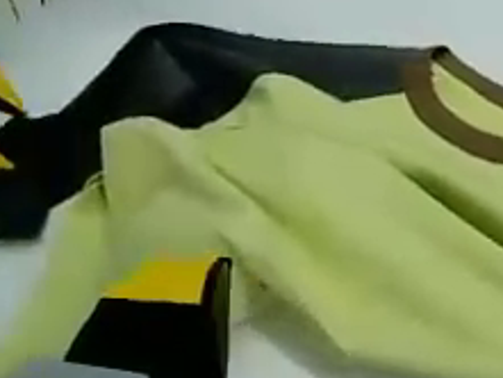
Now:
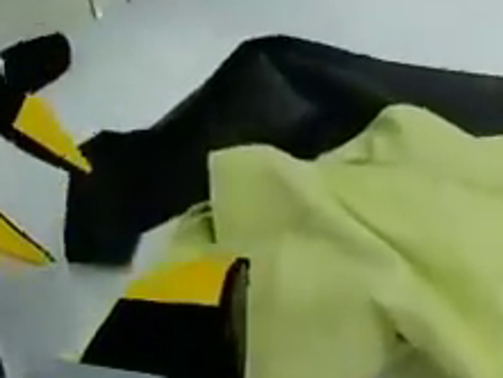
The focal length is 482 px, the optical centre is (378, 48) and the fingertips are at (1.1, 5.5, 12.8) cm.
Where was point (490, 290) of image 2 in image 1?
[349, 237]
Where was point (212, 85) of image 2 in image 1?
[112, 70]
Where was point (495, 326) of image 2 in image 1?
[351, 270]
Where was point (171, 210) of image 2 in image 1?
[76, 186]
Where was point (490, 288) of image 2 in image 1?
[349, 235]
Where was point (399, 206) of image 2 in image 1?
[264, 164]
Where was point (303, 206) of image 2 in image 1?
[178, 166]
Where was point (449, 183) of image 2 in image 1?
[311, 142]
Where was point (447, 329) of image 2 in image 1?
[301, 274]
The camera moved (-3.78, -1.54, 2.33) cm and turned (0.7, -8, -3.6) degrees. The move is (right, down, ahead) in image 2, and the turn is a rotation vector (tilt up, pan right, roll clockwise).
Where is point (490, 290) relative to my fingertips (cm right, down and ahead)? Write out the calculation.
Match in image 1: (349, 237)
Lens distortion: too large to triangulate
Depth: about 17.4 cm
Right of the camera: about 4.5 cm
Down from the camera: about 9.8 cm
From the fingertips = (right, down, depth) - fingertips = (4.5, 9.8, 17.4) - (1.1, 5.5, 12.8) = (3.4, 4.3, 4.6) cm
Between the fingers? no
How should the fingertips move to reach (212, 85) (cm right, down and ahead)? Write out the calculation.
Match in image 1: (112, 70)
Lens distortion: significant, but it mostly cancels in the depth
With the camera's turn undone = (112, 70) rotated by (-0.7, 8, 3.6) degrees = (193, 61)
Shift in y = 61 - 85 = -24 px
Pixels from centre = 61 - 48 = 13 px
Depth = (focal length * move down - pixels from centre * move ahead) / shift = (482 * (-1.54) - 13 * 2.33) / (-24) = (-742.28 - 30.29) / (-24) = -772.57 / (-24) = 32.2 cm
Right of the camera: about -11.6 cm
Down from the camera: about 2.5 cm
From the fingertips = (right, down, depth) - fingertips = (-11.6, 2.5, 32.2) - (1.1, 5.5, 12.8) = (-12.7, -3.0, 19.4) cm
Between the fingers? no
